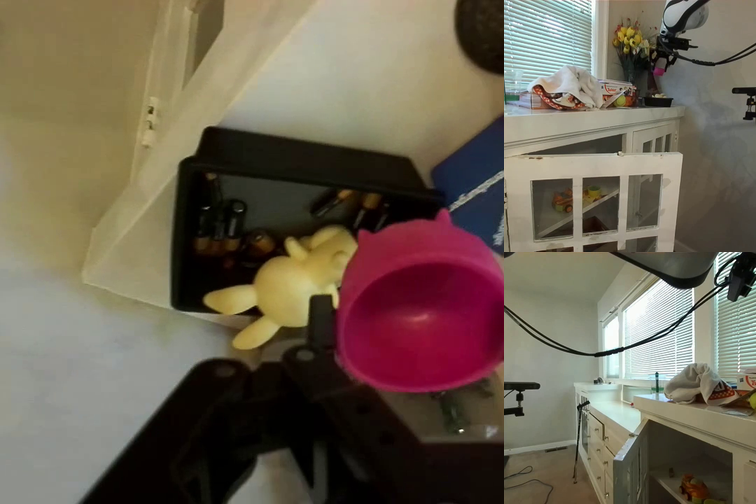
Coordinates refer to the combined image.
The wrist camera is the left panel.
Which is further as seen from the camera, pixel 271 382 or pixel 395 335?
pixel 395 335

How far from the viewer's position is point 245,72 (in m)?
0.313

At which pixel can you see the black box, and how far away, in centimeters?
[311,161], 31.5 centimeters

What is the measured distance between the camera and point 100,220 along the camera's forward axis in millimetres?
527

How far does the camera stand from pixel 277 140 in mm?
330

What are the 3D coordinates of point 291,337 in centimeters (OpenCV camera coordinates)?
(4.0, 8.5, 50.8)

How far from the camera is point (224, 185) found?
372mm

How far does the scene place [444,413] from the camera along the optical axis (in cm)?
57.0

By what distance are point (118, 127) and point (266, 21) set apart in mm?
320

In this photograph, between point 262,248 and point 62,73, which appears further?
point 62,73

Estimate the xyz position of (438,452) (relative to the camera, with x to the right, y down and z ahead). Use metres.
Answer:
(0.031, 0.033, 0.082)

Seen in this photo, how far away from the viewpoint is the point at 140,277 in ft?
1.550

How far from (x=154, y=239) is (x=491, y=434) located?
430mm

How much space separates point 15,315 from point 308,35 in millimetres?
315

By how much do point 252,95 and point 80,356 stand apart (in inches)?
10.65

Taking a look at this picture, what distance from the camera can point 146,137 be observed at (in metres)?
0.572

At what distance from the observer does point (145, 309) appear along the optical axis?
0.514m

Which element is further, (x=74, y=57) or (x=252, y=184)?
(x=74, y=57)

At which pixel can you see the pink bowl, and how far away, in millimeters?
(426,329), 174 millimeters
